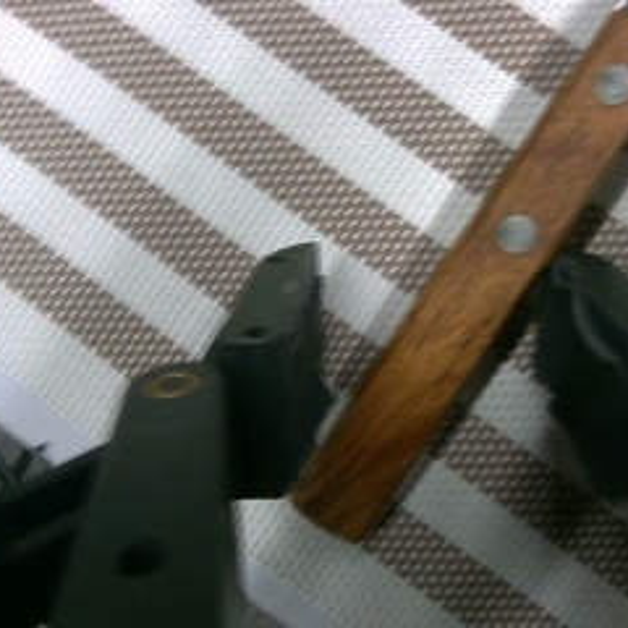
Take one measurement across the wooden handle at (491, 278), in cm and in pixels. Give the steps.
True span ≈ 1.4 cm
Edge pixels: (450, 251), (520, 297)
Apparent span = √((520 − 450)² + (297 − 251)²) = 84 px
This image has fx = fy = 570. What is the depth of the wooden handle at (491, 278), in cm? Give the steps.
Depth = focal length × true span ÷ apparent span = 570 × 1.4 ÷ 84 = 9.5 cm
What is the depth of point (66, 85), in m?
0.112
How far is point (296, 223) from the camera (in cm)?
11.0
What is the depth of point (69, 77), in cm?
11.2
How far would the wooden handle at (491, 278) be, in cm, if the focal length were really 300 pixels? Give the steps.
Depth = focal length × true span ÷ apparent span = 300 × 1.4 ÷ 84 = 5.0 cm
